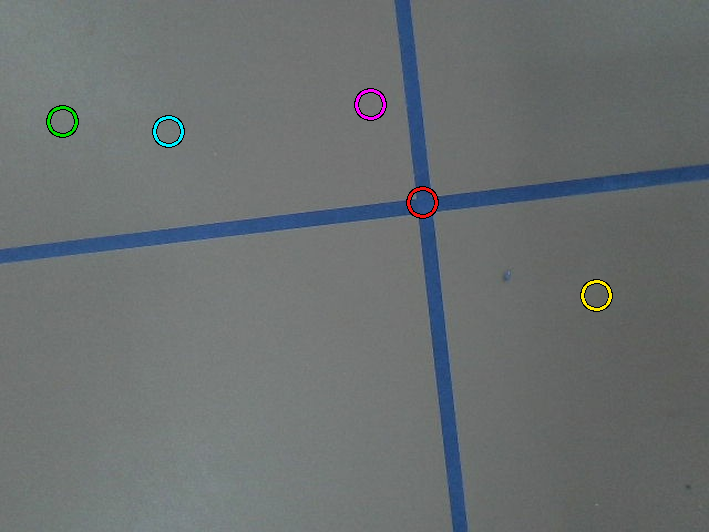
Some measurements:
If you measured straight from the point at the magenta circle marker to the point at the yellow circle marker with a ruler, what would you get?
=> roughly 19.6 cm
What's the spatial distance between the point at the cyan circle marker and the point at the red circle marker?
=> Looks like 18.0 cm.
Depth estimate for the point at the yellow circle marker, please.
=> I'd estimate 34.0 cm.
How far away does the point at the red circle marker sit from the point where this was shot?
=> Roughly 34.4 cm.
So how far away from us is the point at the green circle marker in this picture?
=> 35.7 cm.
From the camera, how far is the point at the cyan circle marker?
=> 35.3 cm.
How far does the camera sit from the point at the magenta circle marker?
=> Somewhere near 34.3 cm.
